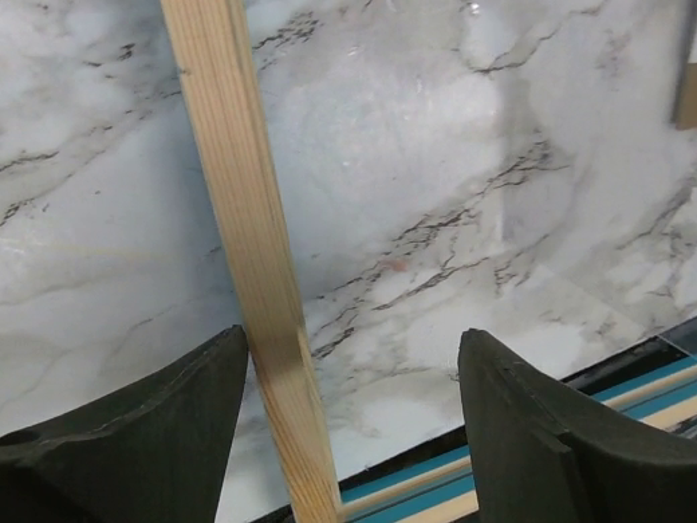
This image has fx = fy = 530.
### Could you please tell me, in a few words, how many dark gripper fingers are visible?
Two gripper fingers

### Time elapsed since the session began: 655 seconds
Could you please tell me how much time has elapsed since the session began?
655 seconds have elapsed since the session began.

### What's the range from the camera to the spot at pixel column 52, row 67?
Close to 13.0 cm.

### Of the spot at pixel column 417, row 392 and the marble table at pixel column 523, row 152, which has the smaller depth?
The marble table at pixel column 523, row 152, by the look of it.

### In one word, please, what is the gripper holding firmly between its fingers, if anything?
Nothing

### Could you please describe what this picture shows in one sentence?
A long wooden strip lies across a white, grey-veined marble-patterned surface, with two dark gripper fingers in the foreground and teal and cream stripes along the bottom right.

### Camera-to-spot at pixel column 251, row 228 range?
Maybe 14.1 cm.

